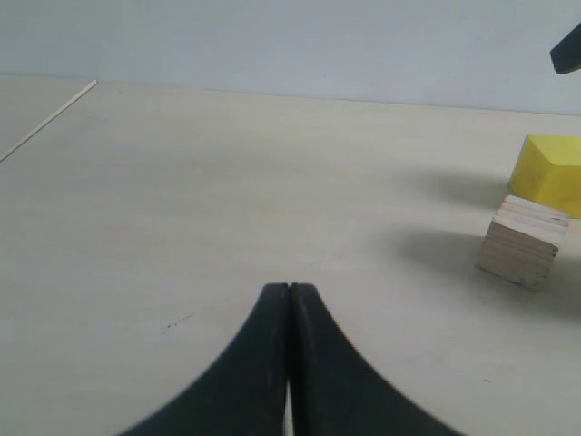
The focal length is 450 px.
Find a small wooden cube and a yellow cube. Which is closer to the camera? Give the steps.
Small wooden cube: at (519, 249), depth ≈ 35.0 cm
Yellow cube: at (546, 177), depth ≈ 41.7 cm
Compare the depths: 35.0 < 41.7
Answer: small wooden cube
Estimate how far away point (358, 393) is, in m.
0.069
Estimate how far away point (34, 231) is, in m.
0.405
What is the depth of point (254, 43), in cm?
63.1
